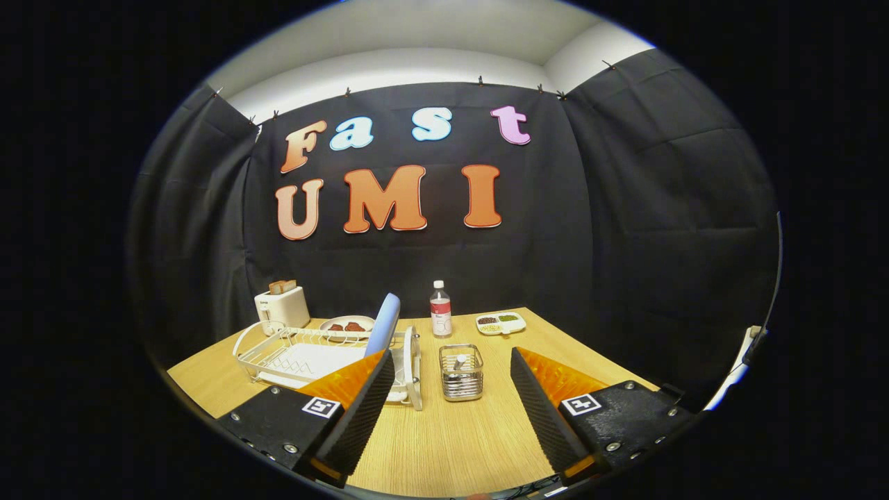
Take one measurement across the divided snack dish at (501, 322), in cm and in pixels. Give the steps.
Real span: about 15.3 cm
Opposite edges: (476, 323), (526, 323)
Span in pixels = 526 - 476 = 50 px
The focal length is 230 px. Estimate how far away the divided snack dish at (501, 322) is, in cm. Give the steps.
Depth = focal length * real span / span in pixels = 230 * 15.3 / 50 = 70.4 cm
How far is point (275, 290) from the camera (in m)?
0.583
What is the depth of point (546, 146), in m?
0.845
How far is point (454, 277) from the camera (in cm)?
88.3
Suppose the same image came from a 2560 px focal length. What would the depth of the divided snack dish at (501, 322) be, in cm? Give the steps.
Depth = focal length * real span / span in pixels = 2560 * 15.3 / 50 = 783.4 cm
